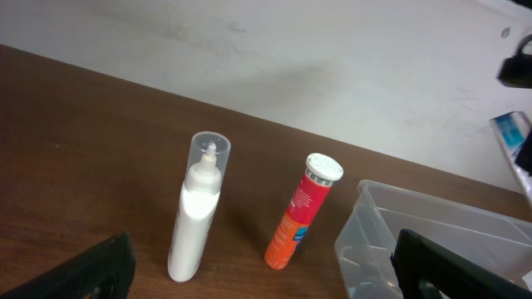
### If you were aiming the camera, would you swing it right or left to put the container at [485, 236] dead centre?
Right

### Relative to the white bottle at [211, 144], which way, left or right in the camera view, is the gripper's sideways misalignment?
Right

